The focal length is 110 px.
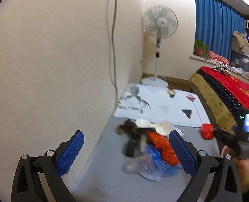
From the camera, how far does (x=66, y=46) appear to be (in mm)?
151

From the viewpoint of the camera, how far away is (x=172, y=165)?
22.6 cm

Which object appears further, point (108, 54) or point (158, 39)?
point (158, 39)

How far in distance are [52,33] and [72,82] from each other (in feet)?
0.34

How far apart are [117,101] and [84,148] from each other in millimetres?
303

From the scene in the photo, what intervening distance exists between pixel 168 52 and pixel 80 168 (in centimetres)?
162.8

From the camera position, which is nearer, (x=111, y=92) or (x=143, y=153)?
(x=143, y=153)

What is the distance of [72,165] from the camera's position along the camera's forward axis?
201mm

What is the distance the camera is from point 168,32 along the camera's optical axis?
39.85 inches

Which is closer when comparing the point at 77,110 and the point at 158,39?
the point at 77,110

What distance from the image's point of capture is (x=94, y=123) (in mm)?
308

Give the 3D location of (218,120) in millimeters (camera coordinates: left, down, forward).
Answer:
(-642, 136, 512)

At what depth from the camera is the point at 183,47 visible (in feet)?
4.14

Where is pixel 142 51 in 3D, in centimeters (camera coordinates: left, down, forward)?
(-24.4, -68.4, 135.2)

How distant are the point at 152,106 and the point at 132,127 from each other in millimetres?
207

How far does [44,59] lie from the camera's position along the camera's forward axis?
4.45 inches

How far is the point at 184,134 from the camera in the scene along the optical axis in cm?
35.8
